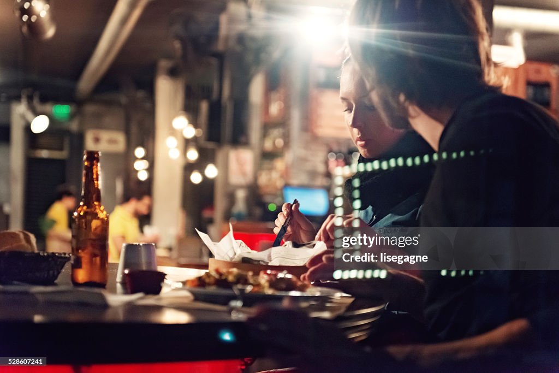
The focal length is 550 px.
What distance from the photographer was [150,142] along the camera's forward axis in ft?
26.3

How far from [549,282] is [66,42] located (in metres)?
6.37

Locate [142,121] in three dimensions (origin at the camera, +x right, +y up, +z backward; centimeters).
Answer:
(-211, 100, -853)

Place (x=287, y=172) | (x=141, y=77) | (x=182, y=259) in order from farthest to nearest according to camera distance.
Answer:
(x=141, y=77) > (x=287, y=172) > (x=182, y=259)

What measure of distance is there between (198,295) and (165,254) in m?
2.98

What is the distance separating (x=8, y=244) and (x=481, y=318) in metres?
1.12

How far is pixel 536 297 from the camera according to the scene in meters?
1.10

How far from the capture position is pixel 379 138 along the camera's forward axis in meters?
1.51

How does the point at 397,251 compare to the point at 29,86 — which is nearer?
the point at 397,251

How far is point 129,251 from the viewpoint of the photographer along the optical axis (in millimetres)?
1227

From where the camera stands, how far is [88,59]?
288 inches

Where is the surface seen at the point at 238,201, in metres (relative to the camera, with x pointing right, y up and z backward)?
(-0.42, -0.15, -5.75)

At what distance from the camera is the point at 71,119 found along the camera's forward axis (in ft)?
30.8

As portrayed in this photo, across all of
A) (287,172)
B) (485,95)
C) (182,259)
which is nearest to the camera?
(485,95)

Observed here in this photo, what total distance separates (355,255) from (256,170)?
482 centimetres

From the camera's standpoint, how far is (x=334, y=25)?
3498 millimetres

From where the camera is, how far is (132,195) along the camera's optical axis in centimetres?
610

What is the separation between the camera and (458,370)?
3.56 feet

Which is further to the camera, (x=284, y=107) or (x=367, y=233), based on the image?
(x=284, y=107)

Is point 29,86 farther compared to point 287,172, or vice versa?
point 29,86

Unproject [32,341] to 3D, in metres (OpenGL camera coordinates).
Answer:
(-0.37, -0.23, -0.83)

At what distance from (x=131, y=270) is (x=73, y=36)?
579 centimetres

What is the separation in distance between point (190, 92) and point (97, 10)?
197 centimetres
